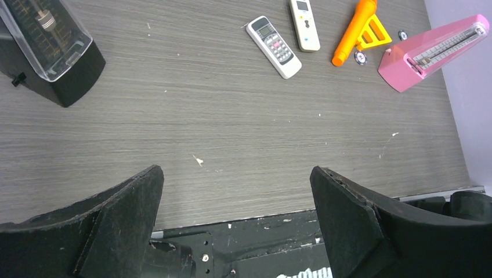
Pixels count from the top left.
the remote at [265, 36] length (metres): 0.134
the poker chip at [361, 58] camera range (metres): 0.624
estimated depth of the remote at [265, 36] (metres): 0.501
